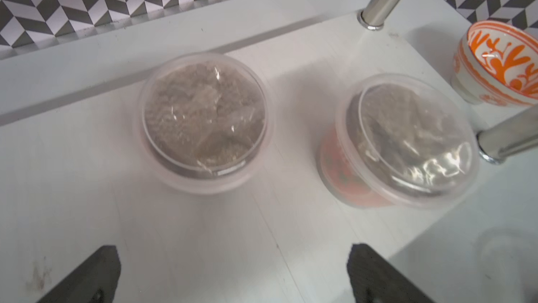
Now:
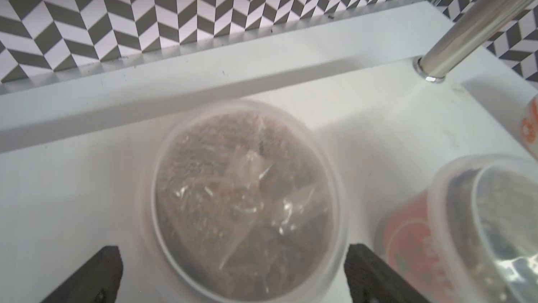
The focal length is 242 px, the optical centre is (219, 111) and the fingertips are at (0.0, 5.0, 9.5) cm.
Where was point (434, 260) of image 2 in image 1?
[340, 149]
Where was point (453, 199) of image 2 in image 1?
[353, 108]
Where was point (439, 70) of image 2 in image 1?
[377, 19]
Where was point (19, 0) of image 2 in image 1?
out of view
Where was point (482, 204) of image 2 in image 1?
[367, 106]
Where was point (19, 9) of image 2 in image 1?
out of view
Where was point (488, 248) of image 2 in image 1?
[364, 131]
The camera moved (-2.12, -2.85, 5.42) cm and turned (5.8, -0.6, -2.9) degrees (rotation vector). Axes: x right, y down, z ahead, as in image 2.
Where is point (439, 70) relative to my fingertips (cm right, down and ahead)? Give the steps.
Same point in image 1: (377, 19)
Lens distortion: small
Corrected for the turn = (377, 19) rotated by (-5.8, 0.6, 2.9) degrees = (379, 53)
Disparity in x = 379 - 439 = -60 px
Pixels from centre = 379 - 219 = 160 px
Depth = (focal length * move right - pixels from centre * move ahead) / disparity = (242 * (-2.12) - 160 * 5.42) / (-60) = (-513.04 - 867.2) / (-60) = -1380.24 / (-60) = 23.0 cm
Right of the camera = (x - centre x) * depth / focal length = (439 - 219) * 23.0 / 242 = 20.9 cm
Down from the camera = (y - centre y) * depth / focal length = (70 - 111) * 23.0 / 242 = -3.9 cm
Offset = (right, down, depth) - fingertips = (20.9, -3.9, 23.0) - (0.0, 5.0, 9.5) = (20.9, -8.9, 13.5) cm
If I closed now, would that point be between the fingertips? no
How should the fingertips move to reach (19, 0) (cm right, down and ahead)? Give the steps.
Same point in image 1: out of view, so can't triangulate
Depth ≈ 20.7 cm
Right of the camera ≈ -17.3 cm
Down from the camera ≈ -9.0 cm
Offset = (right, down, depth) - fingertips = (-17.3, -9.0, 20.7) - (0.0, 5.0, 9.5) = (-17.3, -14.0, 11.2) cm
If I closed now, would that point be between the fingertips? no
